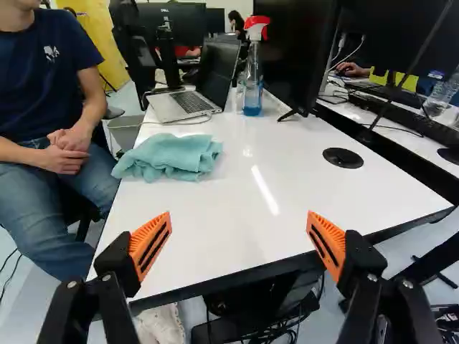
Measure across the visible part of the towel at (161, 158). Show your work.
True size ≈ 18.8 cm
Edge pixels: (121, 158), (217, 158)
Apparent size = 217 − 121 = 96 px
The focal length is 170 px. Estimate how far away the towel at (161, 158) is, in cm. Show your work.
Distance from the camera = focal length × true size ÷ apparent size = 170 × 18.8 ÷ 96 = 33.3 cm
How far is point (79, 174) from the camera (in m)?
0.62
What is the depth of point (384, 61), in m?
0.52
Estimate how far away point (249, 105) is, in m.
0.58
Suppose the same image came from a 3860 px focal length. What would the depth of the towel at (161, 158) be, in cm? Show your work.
Distance from the camera = focal length × true size ÷ apparent size = 3860 × 18.8 ÷ 96 = 755.9 cm
